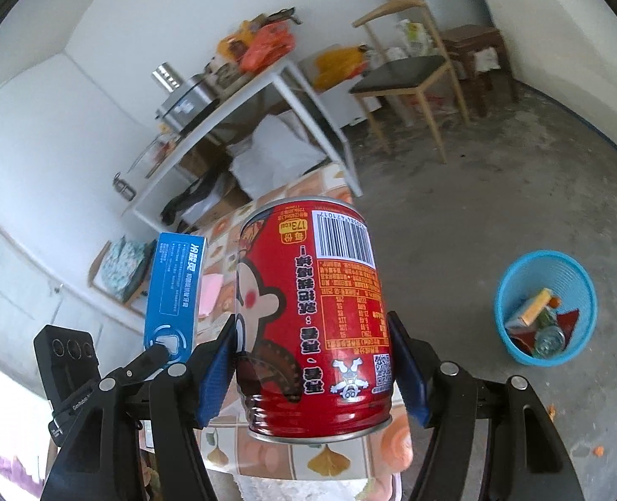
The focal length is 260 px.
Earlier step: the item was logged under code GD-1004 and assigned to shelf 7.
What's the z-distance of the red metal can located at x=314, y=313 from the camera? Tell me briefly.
It's 78 mm away.
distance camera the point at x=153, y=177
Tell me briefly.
Somewhere near 1109 mm.
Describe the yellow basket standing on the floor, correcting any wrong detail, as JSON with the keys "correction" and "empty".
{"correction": "The basket on the floor is blue, not yellow.", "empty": false}
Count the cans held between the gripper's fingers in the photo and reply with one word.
One
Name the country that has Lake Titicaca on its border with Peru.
Bolivia shares Lake Titicaca with Peru.
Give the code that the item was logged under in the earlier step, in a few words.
Logged under GD-1004.
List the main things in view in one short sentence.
A red can in a black gripper, a blue box, a blue basket, a wooden chair with a dark seat, and a white table with a metal pot and bags are in view.
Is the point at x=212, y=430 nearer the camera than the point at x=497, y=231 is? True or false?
True
